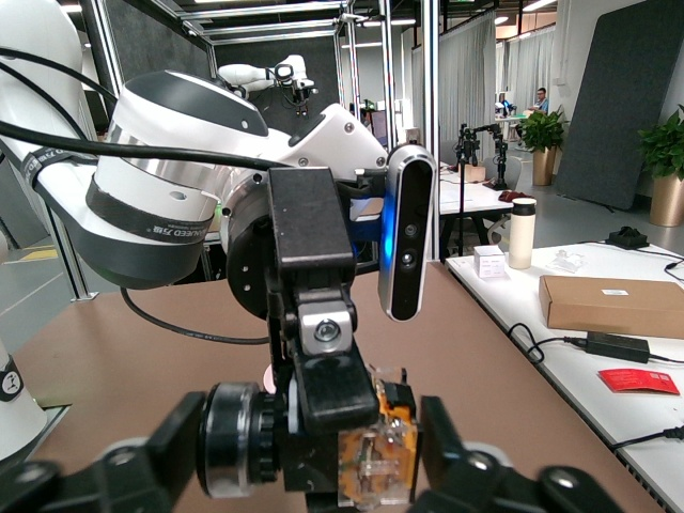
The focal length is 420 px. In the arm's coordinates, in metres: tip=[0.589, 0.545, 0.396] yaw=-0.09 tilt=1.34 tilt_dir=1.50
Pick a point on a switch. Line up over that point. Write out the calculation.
Switch: at (378, 455)
Going straight down, the gripper lands at: (317, 408)
Offset right in the image ≈ 0.022 m
Offset up in the image ≈ -0.013 m
Image right, in the arm's axes = (cos(yaw), sin(yaw)) = (cos(-0.09), sin(-0.09)) = (0.996, -0.090)
Image up, in the arm's axes = (-sin(yaw), cos(yaw)) = (0.090, 0.996)
Move = offset right × image right + offset up × image up = 0.022 × (0.996, -0.090) + (-0.013) × (0.090, 0.996) = (0.021, -0.015) m
New position = tip + move = (0.589, 0.545) + (0.021, -0.015) = (0.610, 0.530) m
Length of the move = √(0.021² + (-0.015)²) = 0.026 m
Lined up before moving (within 0.02 m)? 0.026 ≥ 0.02, so no
